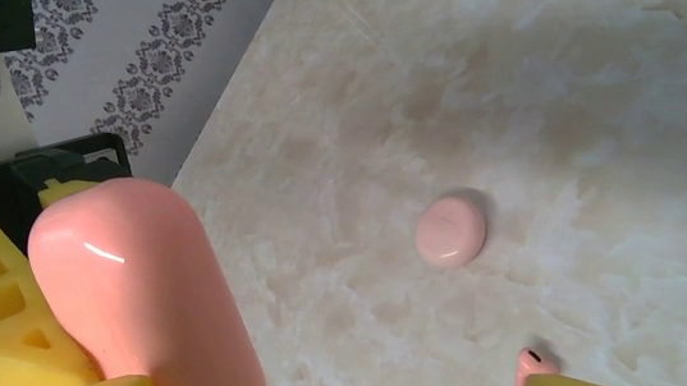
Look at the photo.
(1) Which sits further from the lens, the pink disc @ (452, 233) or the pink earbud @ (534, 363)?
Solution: the pink disc
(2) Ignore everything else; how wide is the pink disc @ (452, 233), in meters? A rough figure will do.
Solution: approximately 0.05 m
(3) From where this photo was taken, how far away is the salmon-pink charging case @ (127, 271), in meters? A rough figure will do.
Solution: approximately 0.09 m
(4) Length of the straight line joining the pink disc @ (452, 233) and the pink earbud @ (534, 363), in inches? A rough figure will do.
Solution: approximately 4 in
